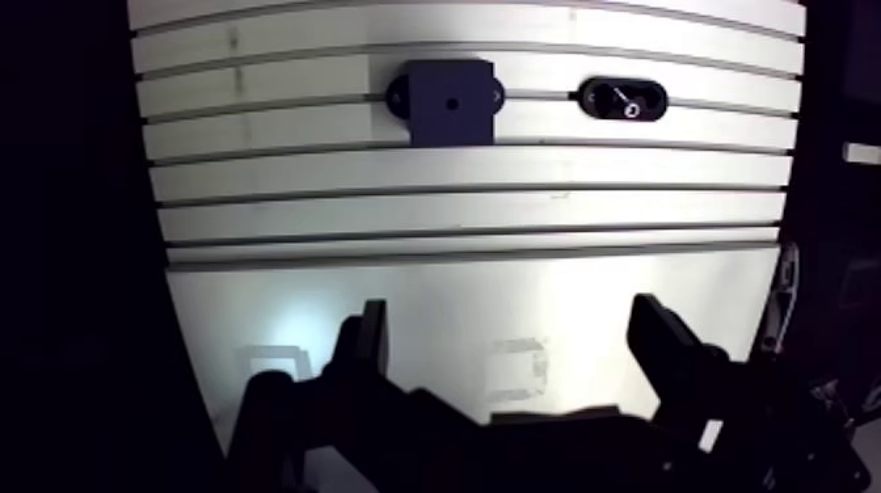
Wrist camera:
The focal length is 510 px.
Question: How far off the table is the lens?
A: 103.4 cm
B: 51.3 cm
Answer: B

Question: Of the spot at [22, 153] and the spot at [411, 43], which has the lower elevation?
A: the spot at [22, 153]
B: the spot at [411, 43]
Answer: B

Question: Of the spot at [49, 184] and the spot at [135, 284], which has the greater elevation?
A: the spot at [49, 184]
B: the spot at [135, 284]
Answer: A

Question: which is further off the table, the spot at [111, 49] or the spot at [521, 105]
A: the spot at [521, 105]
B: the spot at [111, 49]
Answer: B

